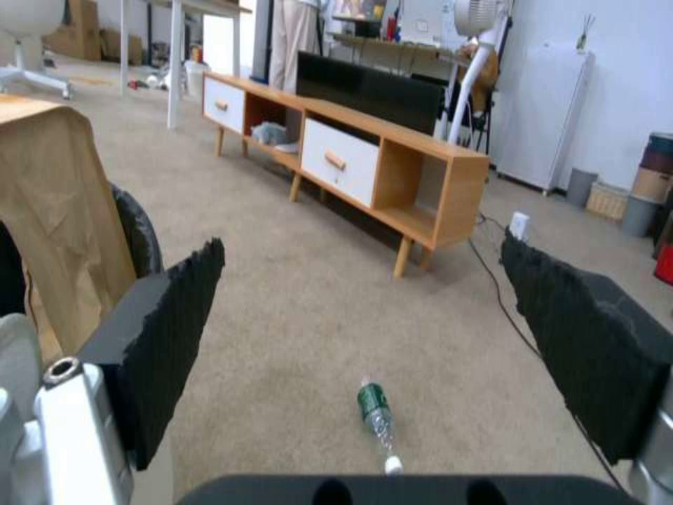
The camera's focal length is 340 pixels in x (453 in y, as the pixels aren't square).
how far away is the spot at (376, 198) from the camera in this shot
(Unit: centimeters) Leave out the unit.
135.4
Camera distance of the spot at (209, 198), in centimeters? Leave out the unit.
158.7
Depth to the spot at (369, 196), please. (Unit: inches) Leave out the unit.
53.5
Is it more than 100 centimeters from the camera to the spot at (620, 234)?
yes
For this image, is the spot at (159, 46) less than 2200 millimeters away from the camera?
no
